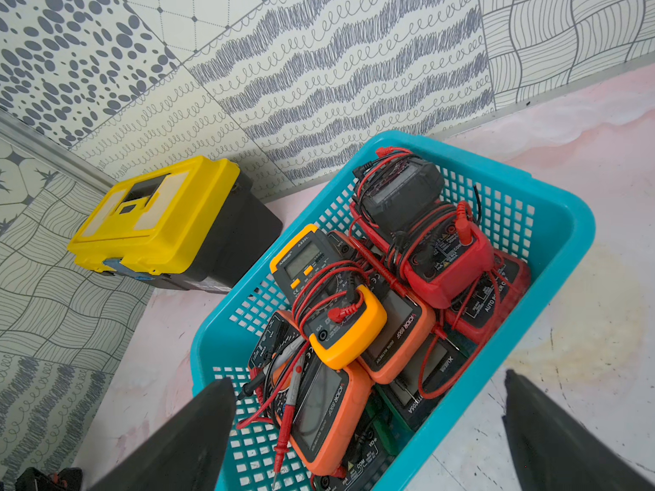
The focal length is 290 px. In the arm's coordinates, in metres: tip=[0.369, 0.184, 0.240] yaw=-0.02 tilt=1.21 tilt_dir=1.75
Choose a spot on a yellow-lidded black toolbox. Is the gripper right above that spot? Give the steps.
Yellow-lidded black toolbox: pixel (158, 219)
Going straight down, the gripper lands at: (483, 451)
Error right in the image ≈ -0.334 m
Error up in the image ≈ 0.232 m
Image right, in the arm's axes = (cos(yaw), sin(yaw)) = (cos(-0.02), sin(-0.02)) = (1.000, -0.020)
Image up, in the arm's axes = (-sin(yaw), cos(yaw)) = (0.020, 1.000)
Move = error right * image right + error up * image up = -0.334 * (1.000, -0.020) + 0.232 * (0.020, 1.000) = (-0.329, 0.239) m
New position = tip + move = (0.369, 0.184) + (-0.329, 0.239) = (0.040, 0.423) m
Distance to move = sqrt((-0.329)^2 + 0.239^2) = 0.407 m
Lined up (within 0.02 m)? 0.407 >= 0.02, so no
